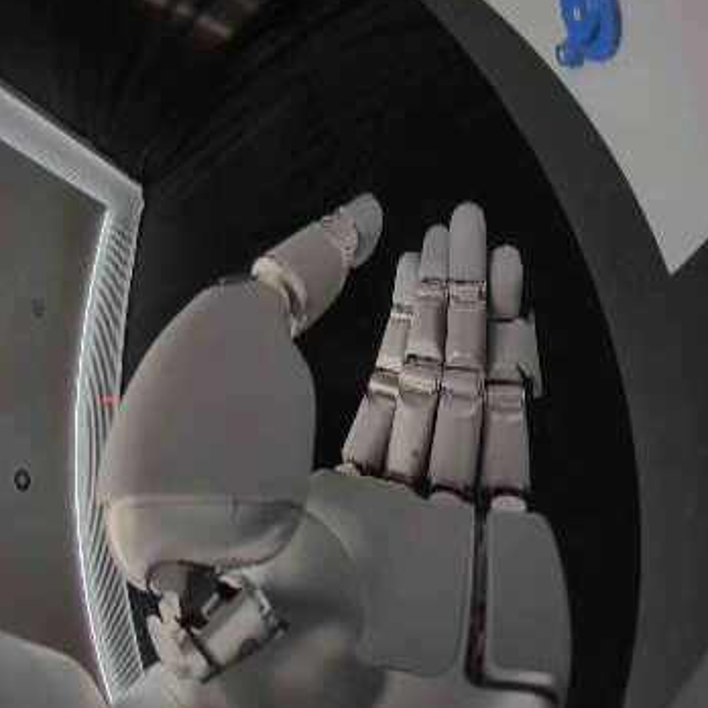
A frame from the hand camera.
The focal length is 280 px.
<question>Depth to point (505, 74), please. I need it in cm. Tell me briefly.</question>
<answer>In camera coordinates, point (505, 74) has a depth of 25.5 cm.</answer>
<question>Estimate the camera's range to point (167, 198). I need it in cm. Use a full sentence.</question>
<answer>From where the picture was taken, point (167, 198) is about 110.5 cm away.</answer>
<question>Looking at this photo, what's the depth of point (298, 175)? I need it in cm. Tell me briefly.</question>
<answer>The photo places point (298, 175) at a depth of 76.4 cm.</answer>
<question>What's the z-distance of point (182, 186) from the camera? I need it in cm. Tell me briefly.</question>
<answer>The camera is separated from point (182, 186) by 106.1 cm.</answer>
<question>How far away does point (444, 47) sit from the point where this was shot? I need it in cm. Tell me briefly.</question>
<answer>The camera is separated from point (444, 47) by 60.4 cm.</answer>
